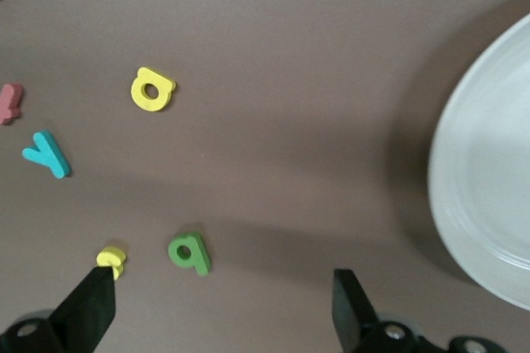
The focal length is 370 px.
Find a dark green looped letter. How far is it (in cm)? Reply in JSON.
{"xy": [189, 251], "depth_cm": 27.3}
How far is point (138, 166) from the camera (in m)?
0.260
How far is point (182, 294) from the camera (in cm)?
28.5
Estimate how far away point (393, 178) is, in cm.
23.9
